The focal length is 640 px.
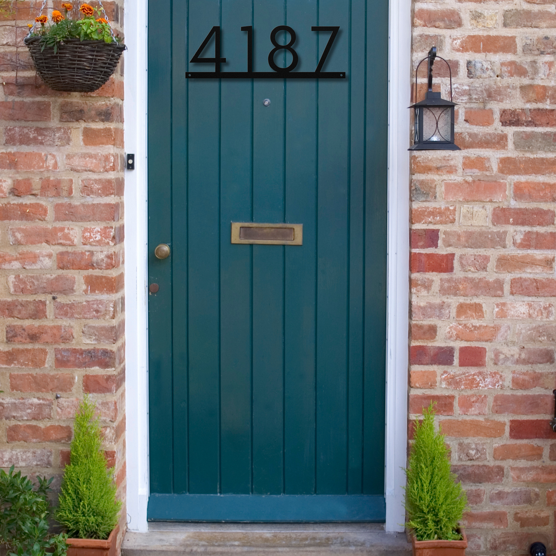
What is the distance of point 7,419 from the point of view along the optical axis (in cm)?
242

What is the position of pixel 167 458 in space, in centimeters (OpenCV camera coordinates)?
(-45, 74, 264)

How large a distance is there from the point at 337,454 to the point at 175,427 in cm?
67

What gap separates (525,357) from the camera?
2402mm

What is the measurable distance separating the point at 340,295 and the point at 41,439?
127cm

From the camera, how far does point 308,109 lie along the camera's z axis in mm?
2523

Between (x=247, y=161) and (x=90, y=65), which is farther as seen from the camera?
(x=247, y=161)

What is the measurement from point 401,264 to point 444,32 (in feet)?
2.82

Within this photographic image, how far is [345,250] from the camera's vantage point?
8.39 feet

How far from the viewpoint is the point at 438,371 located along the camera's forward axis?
7.90 feet

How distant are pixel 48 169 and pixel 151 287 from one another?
23.4 inches

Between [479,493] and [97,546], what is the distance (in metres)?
1.42

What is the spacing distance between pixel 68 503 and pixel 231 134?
1500mm

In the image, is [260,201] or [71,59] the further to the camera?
[260,201]

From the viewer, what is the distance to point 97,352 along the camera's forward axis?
2.40 m

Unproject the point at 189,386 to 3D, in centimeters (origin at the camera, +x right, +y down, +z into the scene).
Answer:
(-36, 44, 262)

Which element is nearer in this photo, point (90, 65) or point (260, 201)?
point (90, 65)

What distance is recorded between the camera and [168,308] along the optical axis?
8.51ft

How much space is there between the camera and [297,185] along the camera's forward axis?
2.54 meters

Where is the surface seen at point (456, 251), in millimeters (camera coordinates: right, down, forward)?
(657, -97, 2363)

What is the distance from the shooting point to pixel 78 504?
2295 mm
